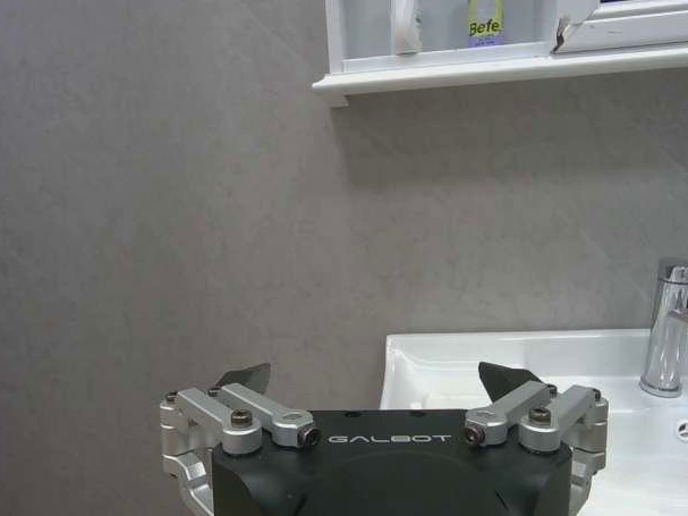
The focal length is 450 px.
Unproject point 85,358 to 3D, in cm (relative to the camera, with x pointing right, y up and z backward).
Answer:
(-48.4, -18.9, -83.0)

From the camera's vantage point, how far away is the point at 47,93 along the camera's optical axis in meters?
0.745

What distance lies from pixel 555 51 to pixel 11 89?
33.01 inches

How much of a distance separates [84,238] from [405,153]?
0.573 m

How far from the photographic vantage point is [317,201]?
0.716 m

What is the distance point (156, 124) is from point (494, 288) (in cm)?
60.6

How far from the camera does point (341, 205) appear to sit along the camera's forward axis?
713mm

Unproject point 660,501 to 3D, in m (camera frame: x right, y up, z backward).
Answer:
(0.412, -0.318, -0.558)

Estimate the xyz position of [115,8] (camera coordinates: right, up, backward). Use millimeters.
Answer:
(-358, 390, -705)

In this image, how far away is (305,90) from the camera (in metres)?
0.689

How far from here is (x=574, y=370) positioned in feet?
2.213

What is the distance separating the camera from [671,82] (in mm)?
617

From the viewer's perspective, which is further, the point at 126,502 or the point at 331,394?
the point at 126,502

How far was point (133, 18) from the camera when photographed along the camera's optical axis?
2.310ft

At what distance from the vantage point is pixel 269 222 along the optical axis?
2.409 ft

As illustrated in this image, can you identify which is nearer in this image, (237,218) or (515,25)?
(515,25)

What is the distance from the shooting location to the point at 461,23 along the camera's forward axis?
63.9cm

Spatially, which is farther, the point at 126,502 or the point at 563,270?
the point at 126,502

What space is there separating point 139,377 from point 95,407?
0.121m

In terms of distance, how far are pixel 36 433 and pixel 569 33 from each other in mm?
1130

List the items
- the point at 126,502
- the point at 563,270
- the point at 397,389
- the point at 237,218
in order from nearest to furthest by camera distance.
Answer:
the point at 397,389
the point at 563,270
the point at 237,218
the point at 126,502

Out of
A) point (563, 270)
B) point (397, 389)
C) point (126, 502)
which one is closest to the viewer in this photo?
point (397, 389)

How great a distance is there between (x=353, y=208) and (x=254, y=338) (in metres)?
0.286
